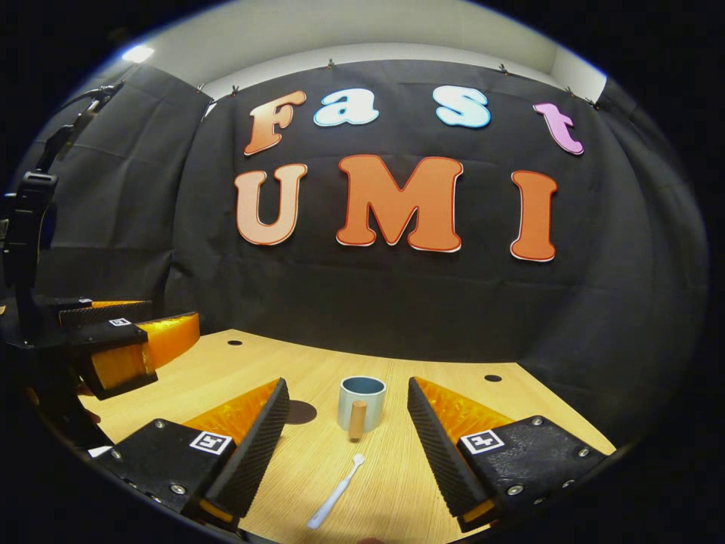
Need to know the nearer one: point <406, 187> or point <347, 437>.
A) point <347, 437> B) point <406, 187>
A
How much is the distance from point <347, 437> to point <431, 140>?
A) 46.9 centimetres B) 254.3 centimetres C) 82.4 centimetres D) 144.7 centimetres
C
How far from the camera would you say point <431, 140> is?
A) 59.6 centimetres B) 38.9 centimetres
A
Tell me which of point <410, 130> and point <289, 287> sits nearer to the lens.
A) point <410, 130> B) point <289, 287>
A
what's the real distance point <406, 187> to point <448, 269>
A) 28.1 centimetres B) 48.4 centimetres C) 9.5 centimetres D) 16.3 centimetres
A
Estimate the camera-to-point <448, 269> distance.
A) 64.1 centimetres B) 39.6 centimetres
A
